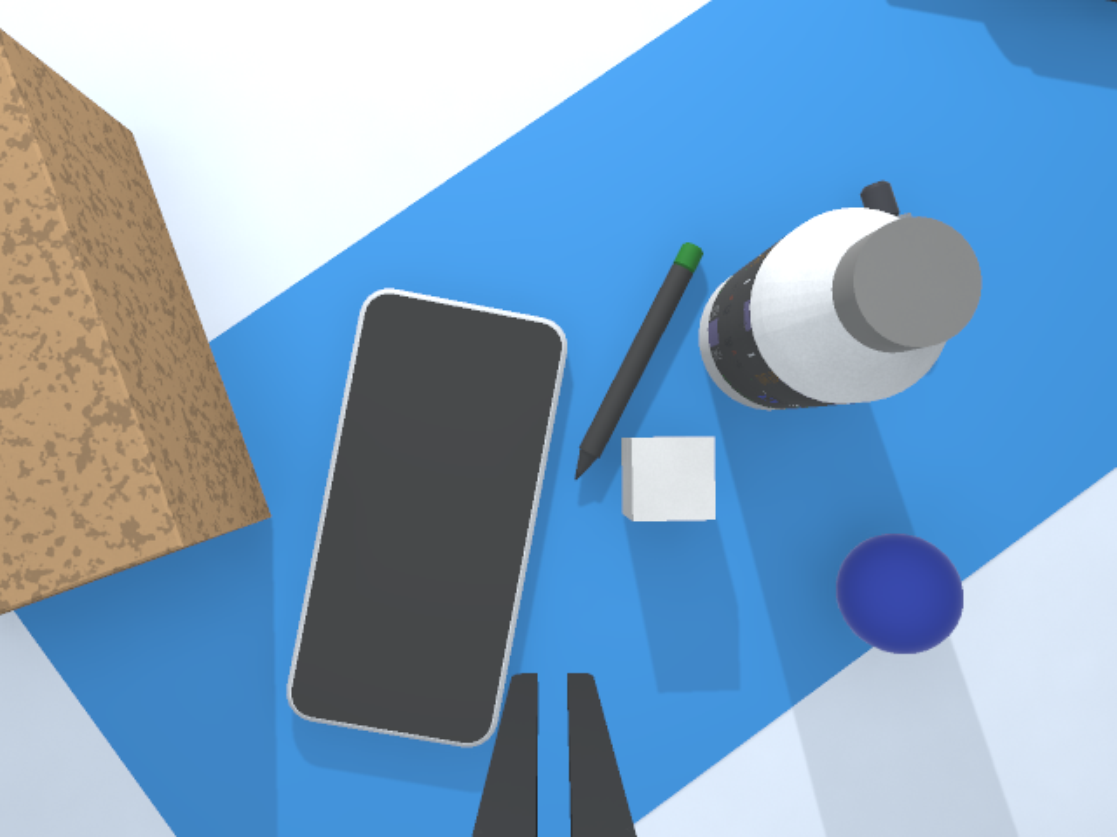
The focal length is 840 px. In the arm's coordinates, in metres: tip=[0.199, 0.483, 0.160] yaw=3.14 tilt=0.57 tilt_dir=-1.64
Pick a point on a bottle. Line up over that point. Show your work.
Bottle: at (840, 311)
Going straight down, the gripper lands at: (533, 550)
Error right in the picture ≈ 0.072 m
Error up in the picture ≈ 0.070 m
Picture right, in the arm's axes = (cos(yaw), sin(yaw)) = (cos(3.14), sin(3.14)) = (-1.000, 0.002)
Picture up, in the arm's axes = (-sin(yaw), cos(yaw)) = (-0.002, -1.000)
Move = error right * picture right + error up * picture up = 0.072 * (-1.000, 0.002) + 0.070 * (-0.002, -1.000) = (-0.072, -0.070) m
Goal = tip + move = (0.199, 0.483) + (-0.072, -0.070) = (0.127, 0.413) m
Distance to move = sqrt((-0.072)^2 + (-0.070)^2) = 0.100 m
Lined up already (within 0.02 m)? 0.100 >= 0.02, so no
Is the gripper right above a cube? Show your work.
Cube: at (669, 478)
Going straight down, the gripper lands at: (533, 550)
Error right in the picture ≈ 0.044 m
Error up in the picture ≈ 0.027 m
Picture right, in the arm's axes = (cos(yaw), sin(yaw)) = (cos(3.14), sin(3.14)) = (-1.000, 0.002)
Picture up, in the arm's axes = (-sin(yaw), cos(yaw)) = (-0.002, -1.000)
Move = error right * picture right + error up * picture up = 0.044 * (-1.000, 0.002) + 0.027 * (-0.002, -1.000) = (-0.044, -0.027) m
Goal = tip + move = (0.199, 0.483) + (-0.044, -0.027) = (0.155, 0.456) m
Distance to move = sqrt((-0.044)^2 + (-0.027)^2) = 0.052 m
Lined up (within 0.02 m)? 0.052 >= 0.02, so no
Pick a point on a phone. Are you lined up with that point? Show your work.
Phone: at (426, 518)
Going straight down, the gripper lands at: (533, 550)
Error right in the picture ≈ -0.036 m
Error up in the picture ≈ 0.013 m
Picture right, in the arm's axes = (cos(yaw), sin(yaw)) = (cos(3.14), sin(3.14)) = (-1.000, 0.002)
Picture up, in the arm's axes = (-sin(yaw), cos(yaw)) = (-0.002, -1.000)
Move = error right * picture right + error up * picture up = -0.036 * (-1.000, 0.002) + 0.013 * (-0.002, -1.000) = (0.036, -0.013) m
Goal = tip + move = (0.199, 0.483) + (0.036, -0.013) = (0.235, 0.470) m
Distance to move = sqrt(0.036^2 + (-0.013)^2) = 0.038 m
Lined up (within 0.02 m)? 0.038 >= 0.02, so no
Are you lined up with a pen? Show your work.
Pen: at (637, 356)
Going straight down, the gripper lands at: (533, 550)
Error right in the picture ≈ 0.037 m
Error up in the picture ≈ 0.068 m
Picture right, in the arm's axes = (cos(yaw), sin(yaw)) = (cos(3.14), sin(3.14)) = (-1.000, 0.002)
Picture up, in the arm's axes = (-sin(yaw), cos(yaw)) = (-0.002, -1.000)
Move = error right * picture right + error up * picture up = 0.037 * (-1.000, 0.002) + 0.068 * (-0.002, -1.000) = (-0.037, -0.068) m
Goal = tip + move = (0.199, 0.483) + (-0.037, -0.068) = (0.162, 0.415) m
Distance to move = sqrt((-0.037)^2 + (-0.068)^2) = 0.077 m
Lined up (within 0.02 m)? 0.077 >= 0.02, so no
